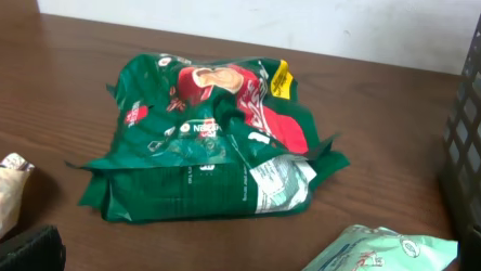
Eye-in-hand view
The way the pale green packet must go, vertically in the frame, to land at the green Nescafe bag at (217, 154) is up.
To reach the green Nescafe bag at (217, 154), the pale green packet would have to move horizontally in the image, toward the left.
